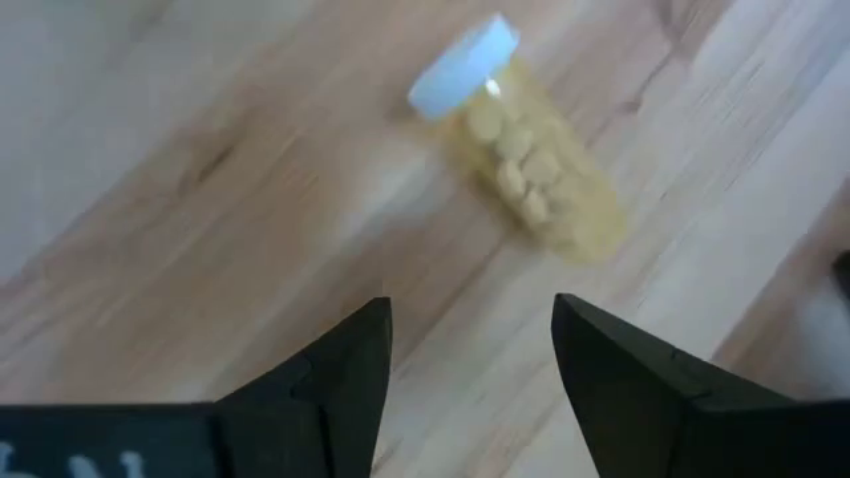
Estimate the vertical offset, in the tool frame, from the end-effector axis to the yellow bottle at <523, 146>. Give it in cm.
3.9 cm up
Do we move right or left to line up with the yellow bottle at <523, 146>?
right
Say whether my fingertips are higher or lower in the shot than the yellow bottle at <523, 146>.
lower
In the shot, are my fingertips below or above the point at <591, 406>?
above
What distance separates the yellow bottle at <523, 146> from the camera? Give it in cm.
11.4 cm
